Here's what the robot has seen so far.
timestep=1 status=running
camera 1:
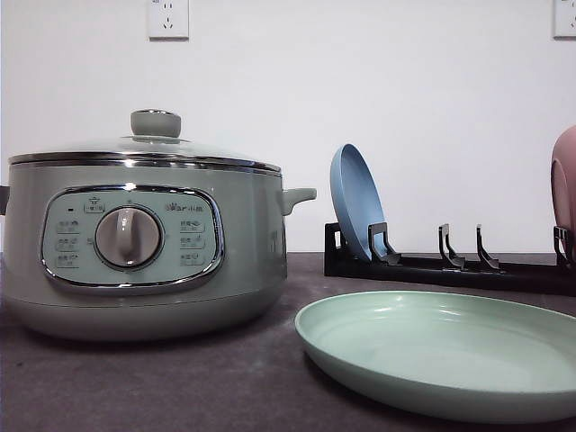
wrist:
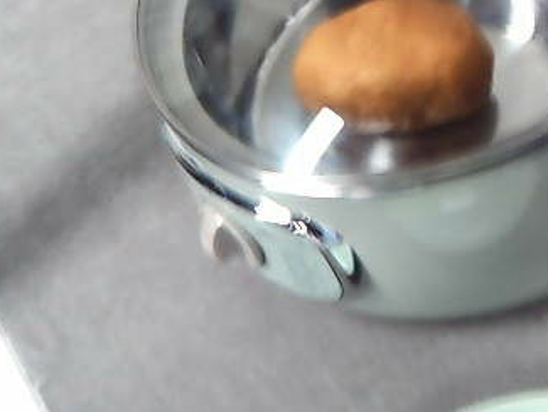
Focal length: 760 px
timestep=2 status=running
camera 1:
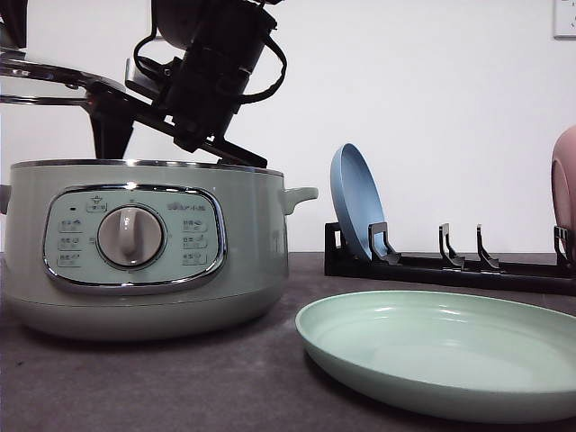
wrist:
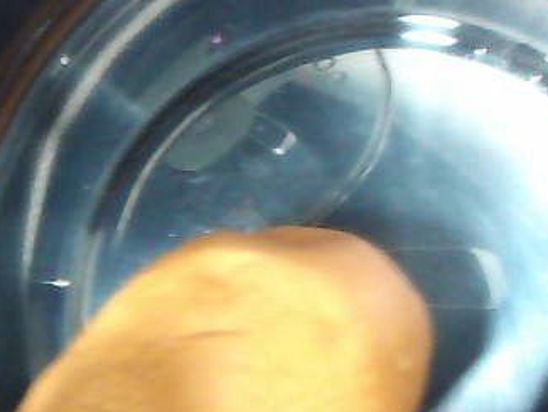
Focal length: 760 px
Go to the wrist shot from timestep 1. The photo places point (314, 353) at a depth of 40.1cm.
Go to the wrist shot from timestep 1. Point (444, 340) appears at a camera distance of 38.3cm.
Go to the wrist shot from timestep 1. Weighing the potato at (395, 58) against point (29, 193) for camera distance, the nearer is the potato at (395, 58).
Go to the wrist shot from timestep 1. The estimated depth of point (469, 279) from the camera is 33.0cm.
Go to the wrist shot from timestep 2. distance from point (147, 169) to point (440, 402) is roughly 8.0cm
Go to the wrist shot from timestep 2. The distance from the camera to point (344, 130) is 16.0cm.
